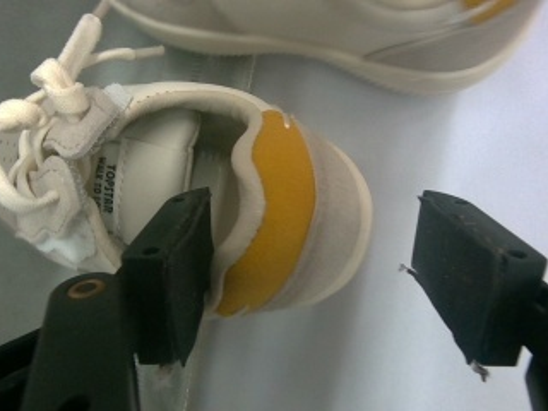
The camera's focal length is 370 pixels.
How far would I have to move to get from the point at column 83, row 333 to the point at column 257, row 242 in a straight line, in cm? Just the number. 3.9
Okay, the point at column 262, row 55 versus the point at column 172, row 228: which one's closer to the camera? point at column 172, row 228
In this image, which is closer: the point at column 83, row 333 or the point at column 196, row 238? point at column 83, row 333
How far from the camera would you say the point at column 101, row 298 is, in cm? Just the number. 6.4
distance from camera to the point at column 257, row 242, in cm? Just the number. 8.3
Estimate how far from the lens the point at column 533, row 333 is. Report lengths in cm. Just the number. 6.9
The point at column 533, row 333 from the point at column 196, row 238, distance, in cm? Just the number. 6.9
